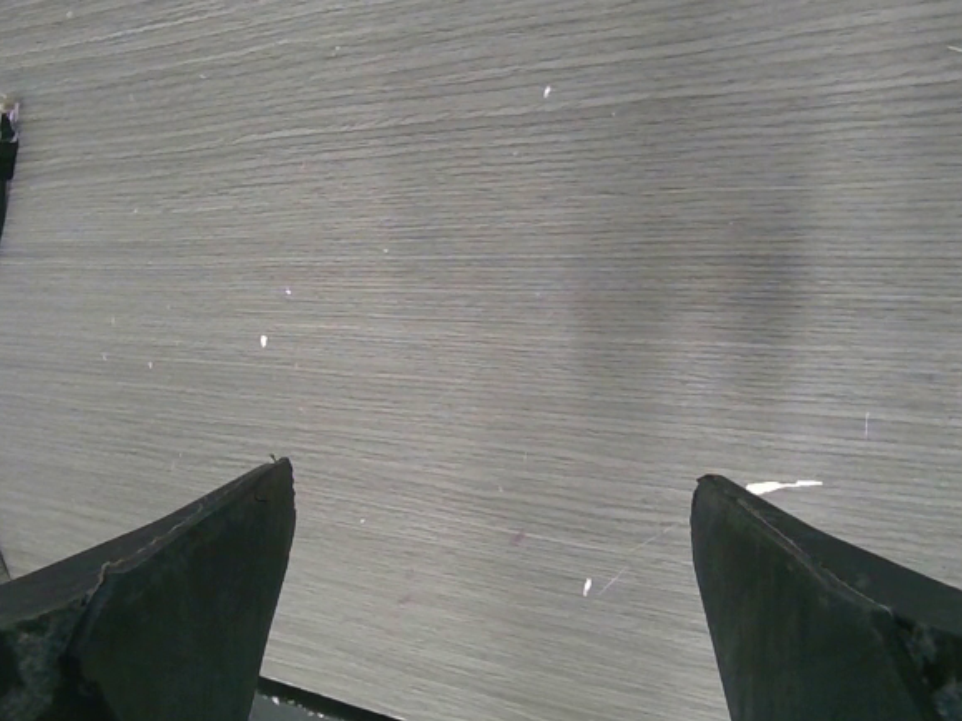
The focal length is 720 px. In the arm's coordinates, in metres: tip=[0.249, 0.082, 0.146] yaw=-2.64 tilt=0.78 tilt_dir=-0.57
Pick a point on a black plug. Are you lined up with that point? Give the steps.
Black plug: pixel (4, 123)
Spot straight below the gripper: (645, 375)
Offset right in the image ≈ -0.339 m
Offset up in the image ≈ 0.107 m
Image right, in the arm's axes = (cos(yaw), sin(yaw)) = (cos(-2.64), sin(-2.64)) = (-0.877, -0.481)
Image up, in the arm's axes = (-sin(yaw), cos(yaw)) = (0.481, -0.877)
Move = offset right * image right + offset up * image up = -0.339 * (-0.877, -0.481) + 0.107 * (0.481, -0.877) = (0.349, 0.069) m
New position = tip + move = (0.249, 0.082) + (0.349, 0.069) = (0.598, 0.151) m
Length of the move = sqrt(0.349^2 + 0.069^2) = 0.356 m
Lined up (within 0.02 m)? 0.356 >= 0.02, so no
